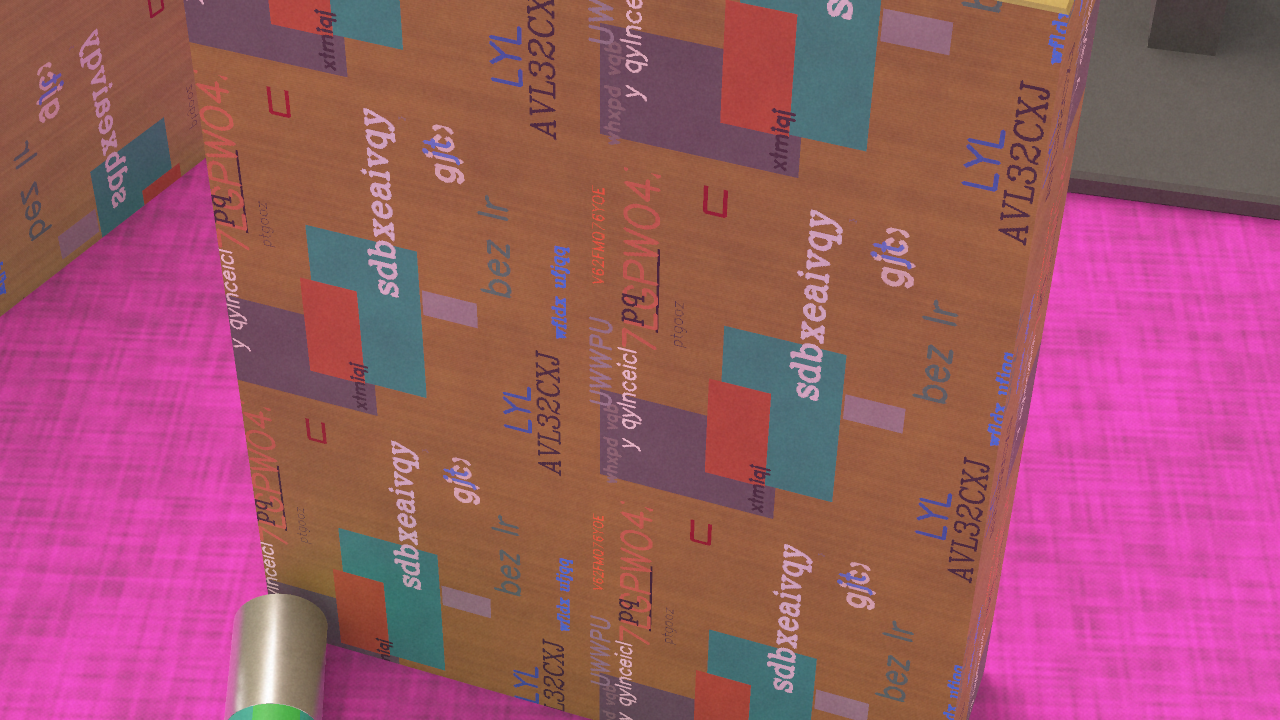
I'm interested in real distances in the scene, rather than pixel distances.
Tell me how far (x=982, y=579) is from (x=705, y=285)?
0.363 feet

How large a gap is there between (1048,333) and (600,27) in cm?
31.8

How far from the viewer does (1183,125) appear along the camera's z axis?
32.82 inches

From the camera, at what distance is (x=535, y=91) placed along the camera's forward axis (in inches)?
19.89

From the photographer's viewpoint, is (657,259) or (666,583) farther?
(666,583)

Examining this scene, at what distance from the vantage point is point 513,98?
50.9 cm

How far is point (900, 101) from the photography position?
47.4 centimetres

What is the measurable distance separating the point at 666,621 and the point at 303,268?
0.132m

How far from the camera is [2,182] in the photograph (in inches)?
29.11

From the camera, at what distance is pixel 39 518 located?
2.291 feet

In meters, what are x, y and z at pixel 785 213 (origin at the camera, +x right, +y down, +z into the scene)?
(0.031, -0.032, 0.504)

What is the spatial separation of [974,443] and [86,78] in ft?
1.176

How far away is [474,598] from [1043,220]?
205 mm

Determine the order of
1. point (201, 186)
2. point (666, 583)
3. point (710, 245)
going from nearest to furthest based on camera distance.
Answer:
point (710, 245) < point (666, 583) < point (201, 186)

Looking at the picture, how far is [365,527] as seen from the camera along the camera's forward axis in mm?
623

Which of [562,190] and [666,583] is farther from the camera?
[666,583]

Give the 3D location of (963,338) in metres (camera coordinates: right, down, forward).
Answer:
(0.071, -0.005, 0.509)

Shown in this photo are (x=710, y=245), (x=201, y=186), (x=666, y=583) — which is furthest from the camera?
(x=201, y=186)

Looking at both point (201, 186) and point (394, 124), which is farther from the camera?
point (201, 186)

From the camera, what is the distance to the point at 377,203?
1.782ft

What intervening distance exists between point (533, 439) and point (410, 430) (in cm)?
3.5

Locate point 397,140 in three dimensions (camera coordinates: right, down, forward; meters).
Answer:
(-0.055, -0.050, 0.528)

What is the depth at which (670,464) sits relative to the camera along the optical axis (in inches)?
22.32
